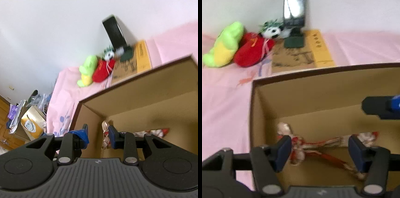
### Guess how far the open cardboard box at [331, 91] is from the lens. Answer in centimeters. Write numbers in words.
Thirty-three centimetres.

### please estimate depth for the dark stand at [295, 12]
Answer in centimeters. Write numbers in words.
Fifty-one centimetres.

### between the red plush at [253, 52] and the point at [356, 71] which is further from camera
The red plush at [253, 52].

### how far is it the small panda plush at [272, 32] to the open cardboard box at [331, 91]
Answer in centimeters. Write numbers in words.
Thirty-one centimetres.

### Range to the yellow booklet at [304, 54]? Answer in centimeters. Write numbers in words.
Fifty-one centimetres.

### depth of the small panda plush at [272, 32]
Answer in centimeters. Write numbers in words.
Fifty-two centimetres.

